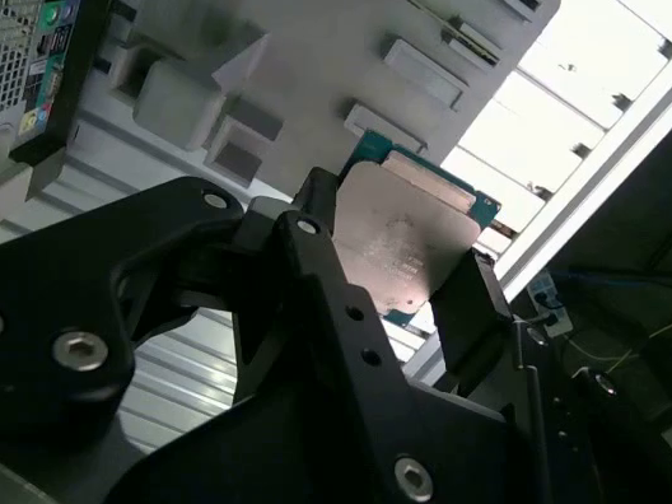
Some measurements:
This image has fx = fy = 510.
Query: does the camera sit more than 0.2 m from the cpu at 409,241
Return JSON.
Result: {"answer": false}
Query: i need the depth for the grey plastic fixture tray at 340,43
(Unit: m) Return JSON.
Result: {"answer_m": 0.318}
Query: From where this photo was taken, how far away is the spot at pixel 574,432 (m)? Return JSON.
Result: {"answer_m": 0.085}
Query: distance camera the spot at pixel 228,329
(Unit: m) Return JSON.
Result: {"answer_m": 0.453}
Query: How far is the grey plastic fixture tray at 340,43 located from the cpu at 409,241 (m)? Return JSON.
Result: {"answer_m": 0.216}
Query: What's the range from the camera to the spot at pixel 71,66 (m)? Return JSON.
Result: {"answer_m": 0.326}
